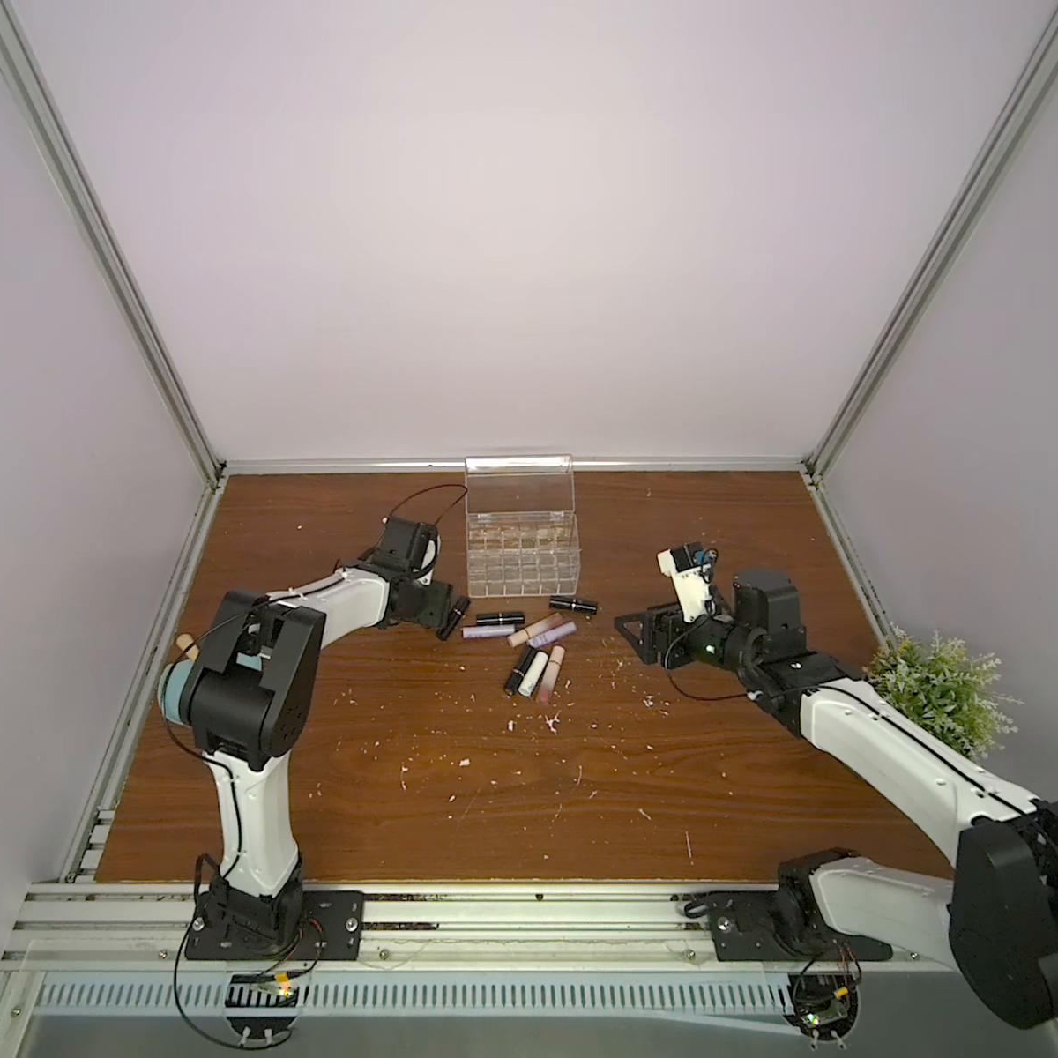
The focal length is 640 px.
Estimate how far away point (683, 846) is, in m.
0.806
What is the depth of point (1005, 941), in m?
0.407
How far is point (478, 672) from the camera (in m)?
0.967
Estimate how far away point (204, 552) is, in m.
1.124
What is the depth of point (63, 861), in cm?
85.0
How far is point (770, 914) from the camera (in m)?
0.744
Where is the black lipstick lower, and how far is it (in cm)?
(526, 653), 97.0 cm
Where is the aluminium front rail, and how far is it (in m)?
(412, 928), 0.761 m
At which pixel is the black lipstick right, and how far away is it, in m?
(557, 600), 1.032 m
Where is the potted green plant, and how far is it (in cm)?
(949, 687), 74.7 cm
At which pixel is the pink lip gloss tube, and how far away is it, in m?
(553, 671), 0.945 m
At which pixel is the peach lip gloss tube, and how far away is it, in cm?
(518, 637), 98.2 cm
